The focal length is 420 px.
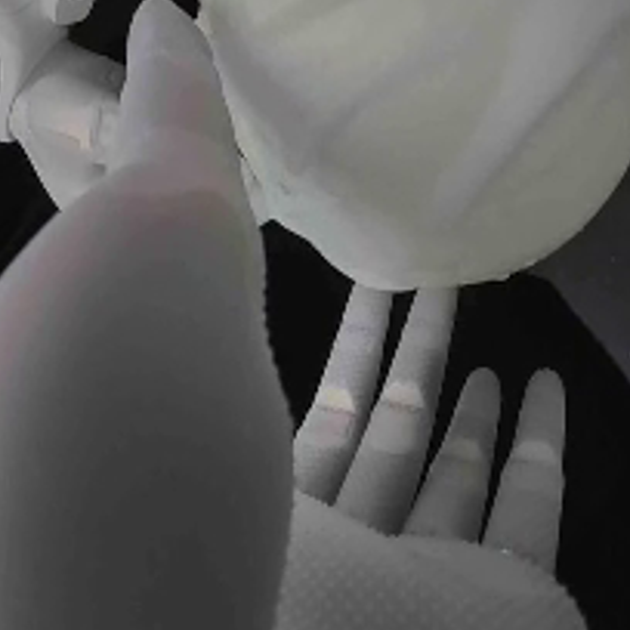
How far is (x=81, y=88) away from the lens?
17.4 cm

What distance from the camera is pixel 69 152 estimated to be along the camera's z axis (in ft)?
0.585

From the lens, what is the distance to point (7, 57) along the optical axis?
15.2 cm

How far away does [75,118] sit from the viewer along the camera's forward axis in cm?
17.2
